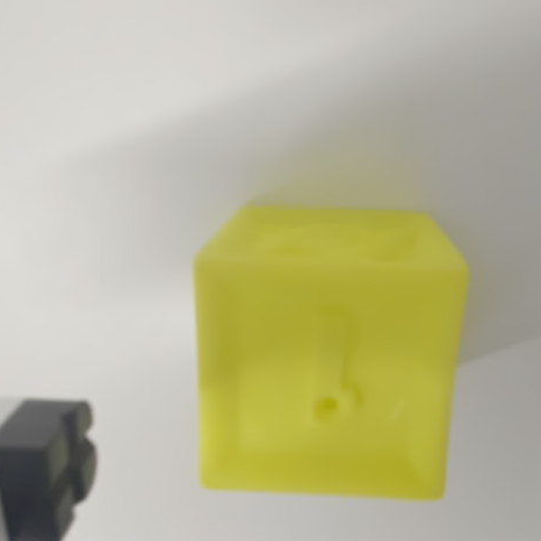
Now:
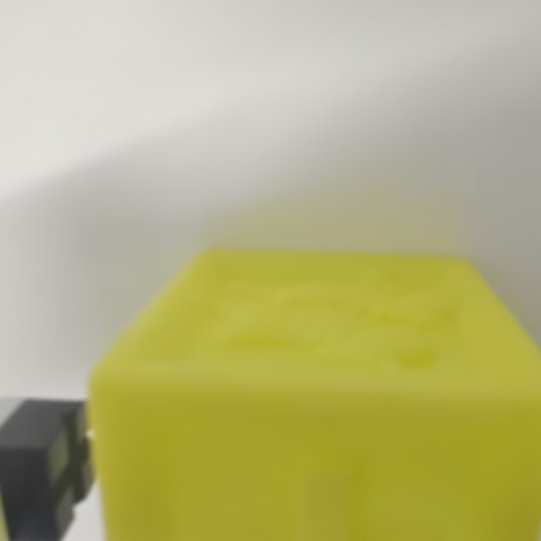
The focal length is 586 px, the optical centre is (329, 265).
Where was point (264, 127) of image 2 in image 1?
[285, 117]
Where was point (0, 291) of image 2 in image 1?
[97, 234]
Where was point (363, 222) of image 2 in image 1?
[355, 184]
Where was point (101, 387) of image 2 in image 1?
[198, 265]
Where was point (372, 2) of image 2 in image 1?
[359, 32]
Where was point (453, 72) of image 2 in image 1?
[416, 79]
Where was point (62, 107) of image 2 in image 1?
[146, 103]
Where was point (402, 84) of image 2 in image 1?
[381, 87]
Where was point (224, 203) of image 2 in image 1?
[257, 171]
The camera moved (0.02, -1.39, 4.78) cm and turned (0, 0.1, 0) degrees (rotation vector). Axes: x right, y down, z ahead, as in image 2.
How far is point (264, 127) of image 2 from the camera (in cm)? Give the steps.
Same point in image 1: (285, 117)
Lens distortion: small
Without the rotation = (285, 117) rotated by (0, -0.1, 0) degrees = (284, 117)
Shift in x = 284 - 264 = 20 px
Pixels from centre = 284 - 329 = -45 px
Depth = (focal length * move right - pixels from centre * move ahead) / shift = (586 * 0.02 - (-45) * 4.78) / 20 = (11.72 - (-215.1)) / 20 = 226.82 / 20 = 11.3 cm
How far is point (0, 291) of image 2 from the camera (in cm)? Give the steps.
Same point in image 1: (97, 234)
Lens distortion: small
Without the rotation = (97, 234) rotated by (0, -0.1, 0) degrees = (96, 234)
Shift in x = 96 - 0 = 96 px
Pixels from centre = 96 - 329 = -233 px
Depth = (focal length * move right - pixels from centre * move ahead) / shift = (586 * 0.02 - (-233) * 4.78) / 96 = (11.72 - (-1113.74)) / 96 = 1125.46 / 96 = 11.7 cm
